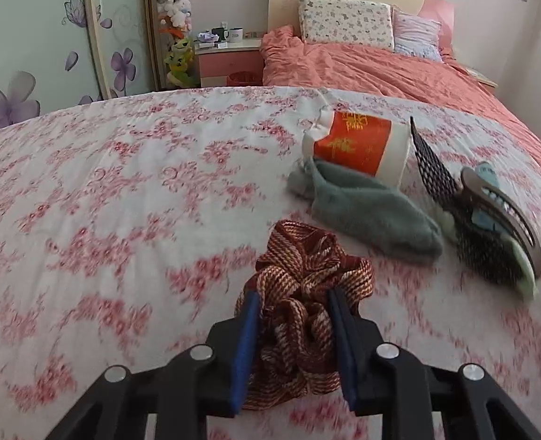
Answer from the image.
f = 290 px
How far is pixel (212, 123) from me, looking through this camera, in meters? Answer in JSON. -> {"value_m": 0.293}
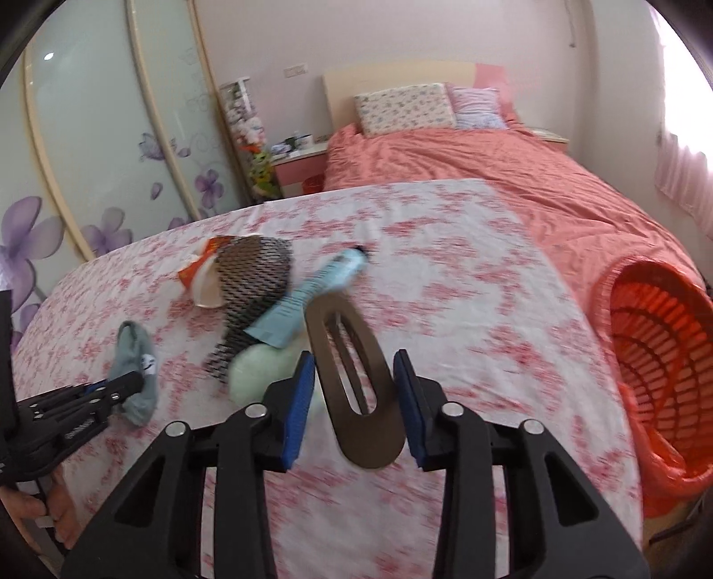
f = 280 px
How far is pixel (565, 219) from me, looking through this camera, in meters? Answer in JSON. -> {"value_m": 0.676}
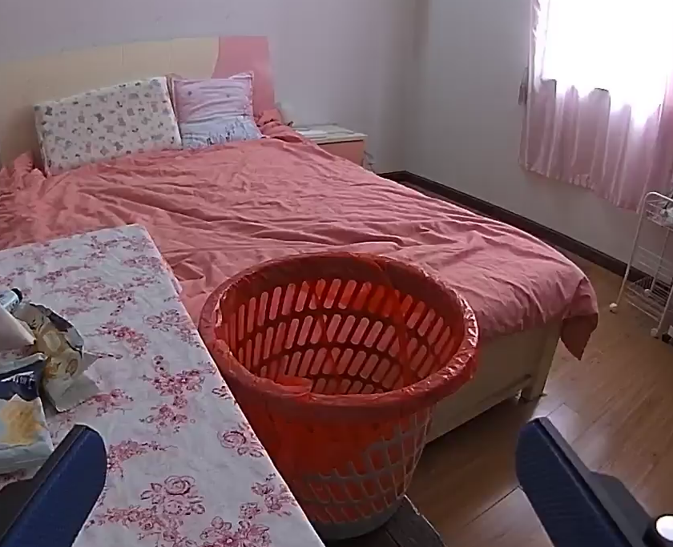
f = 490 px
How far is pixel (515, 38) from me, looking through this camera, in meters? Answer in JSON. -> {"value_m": 2.459}
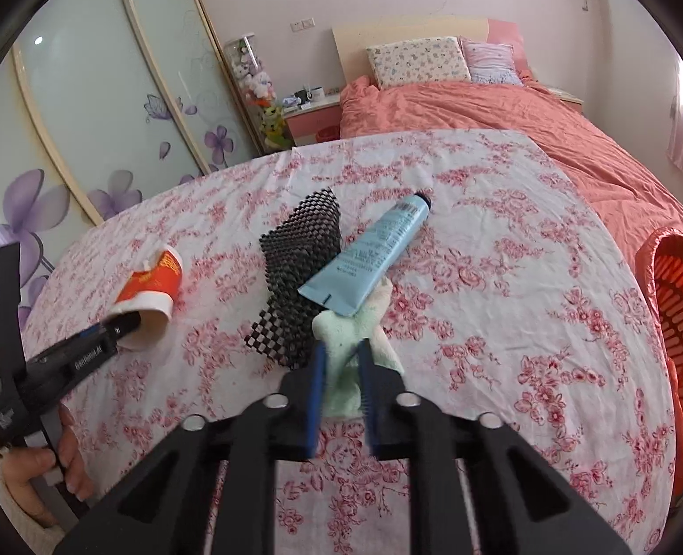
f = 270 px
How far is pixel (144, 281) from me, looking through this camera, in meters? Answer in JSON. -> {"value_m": 0.172}
